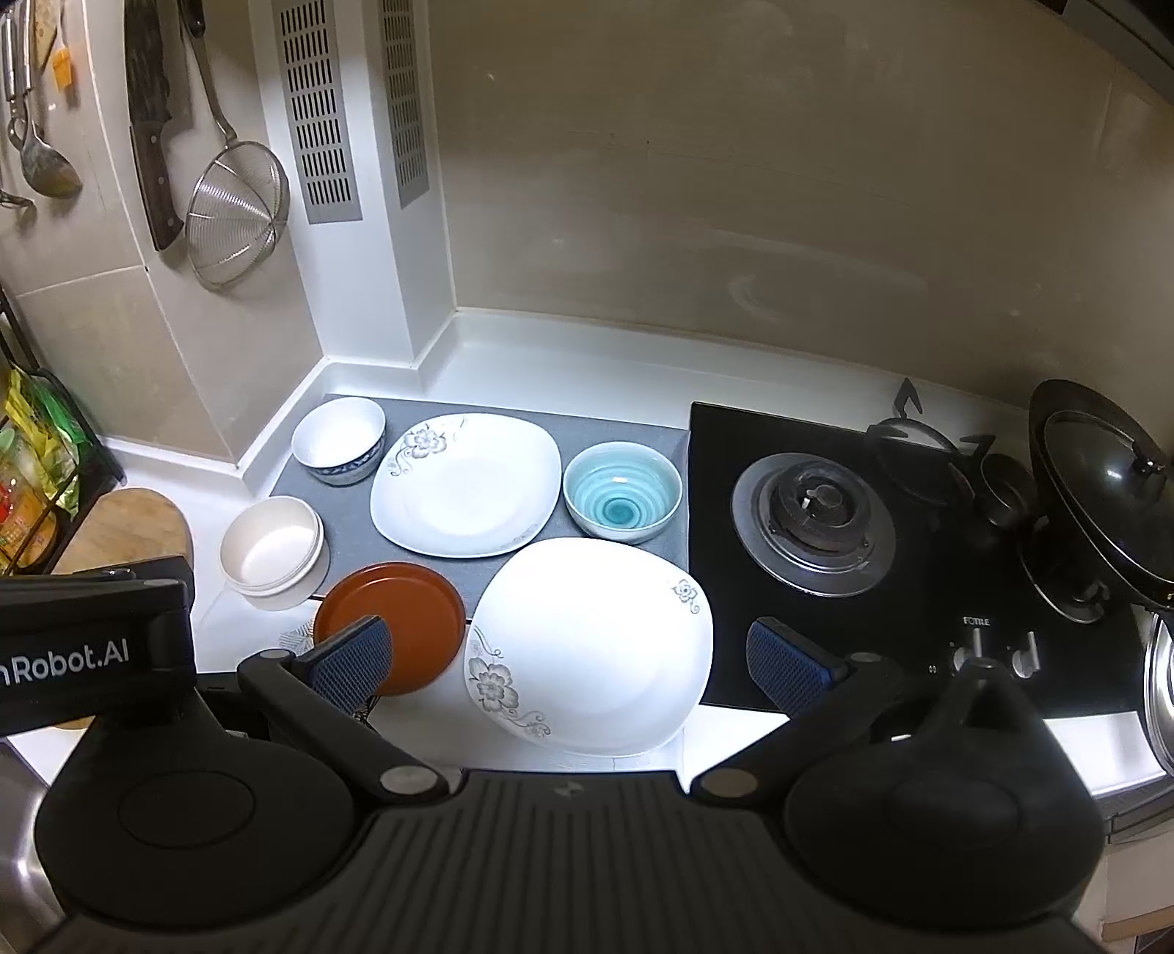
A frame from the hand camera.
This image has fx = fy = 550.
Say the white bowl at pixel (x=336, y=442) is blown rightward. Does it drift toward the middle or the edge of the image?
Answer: the middle
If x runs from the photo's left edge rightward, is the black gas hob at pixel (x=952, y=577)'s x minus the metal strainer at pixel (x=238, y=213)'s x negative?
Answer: no
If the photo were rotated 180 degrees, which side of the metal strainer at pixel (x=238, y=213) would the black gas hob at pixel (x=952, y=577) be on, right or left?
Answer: left
